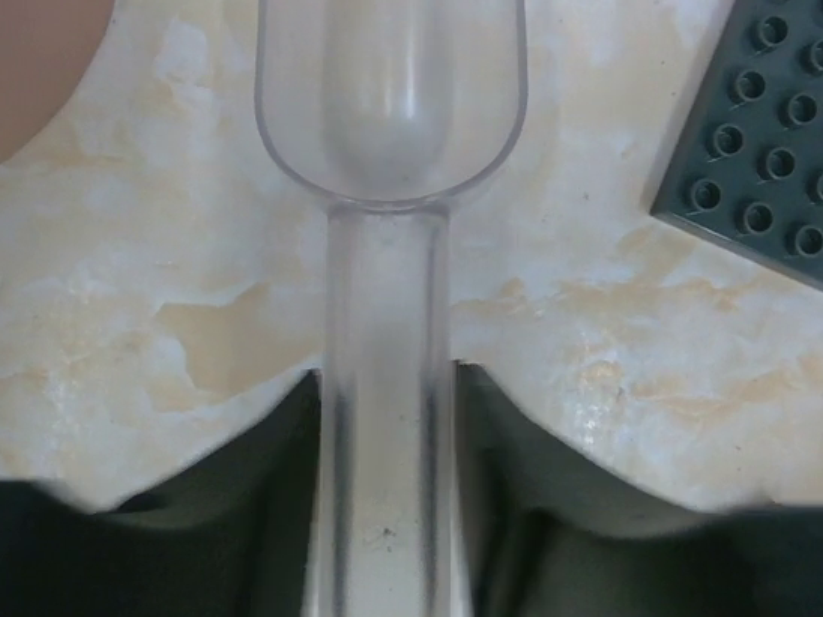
Operator: Project the fingertip-to-scoop vector onto the approach axis: how long is it, in cm? No need to be exact. Digits only.
Robot: 9
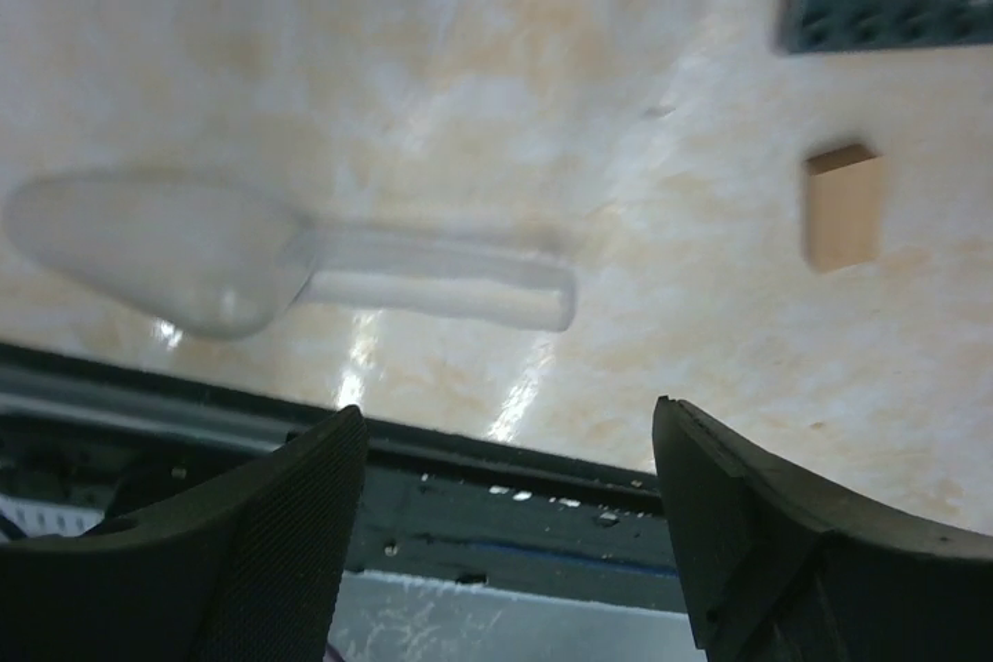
Operator: Project the fingertip-to-small tan block vector onto the approach axis: how long is it, in cm? No need to be exact. Digits only.
Robot: 11
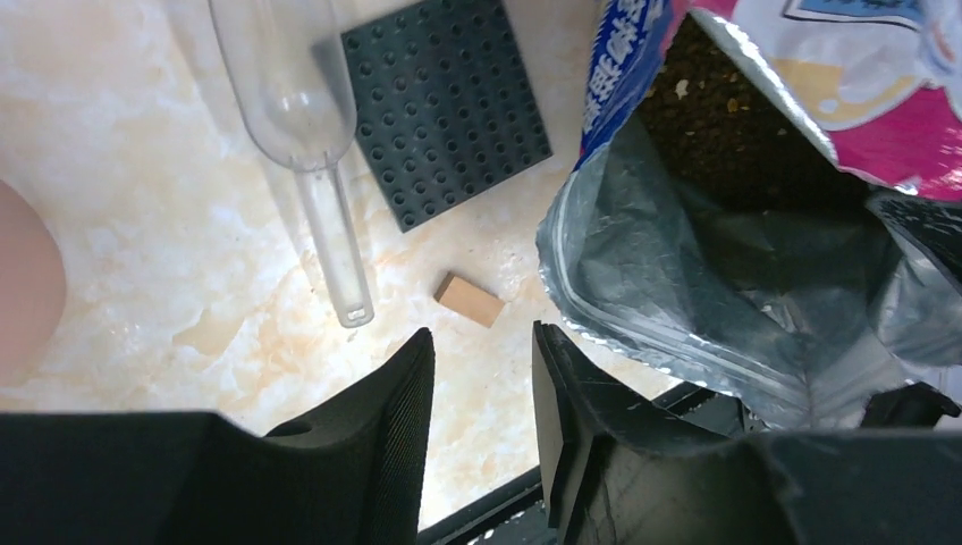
Operator: Project the fingertip-to-small tan block vector onto the approach axis: how long is it, in cm? No need to be exact. Digits only.
Robot: 14
